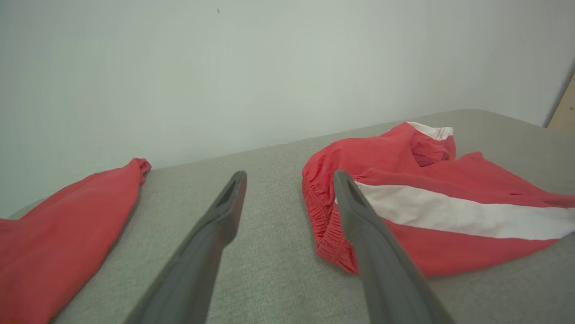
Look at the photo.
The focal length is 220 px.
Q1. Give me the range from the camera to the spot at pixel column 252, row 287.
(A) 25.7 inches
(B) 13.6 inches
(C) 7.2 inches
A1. (C) 7.2 inches

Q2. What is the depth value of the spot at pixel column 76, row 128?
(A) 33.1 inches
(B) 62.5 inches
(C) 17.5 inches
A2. (C) 17.5 inches

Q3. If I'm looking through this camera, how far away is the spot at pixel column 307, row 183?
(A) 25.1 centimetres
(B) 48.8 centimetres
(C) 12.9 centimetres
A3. (A) 25.1 centimetres

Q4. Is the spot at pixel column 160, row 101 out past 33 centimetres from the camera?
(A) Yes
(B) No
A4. (A) Yes

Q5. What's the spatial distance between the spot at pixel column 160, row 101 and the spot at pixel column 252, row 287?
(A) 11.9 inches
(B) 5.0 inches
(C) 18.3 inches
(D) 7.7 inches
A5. (C) 18.3 inches

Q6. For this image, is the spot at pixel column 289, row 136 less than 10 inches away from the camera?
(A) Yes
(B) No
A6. (B) No

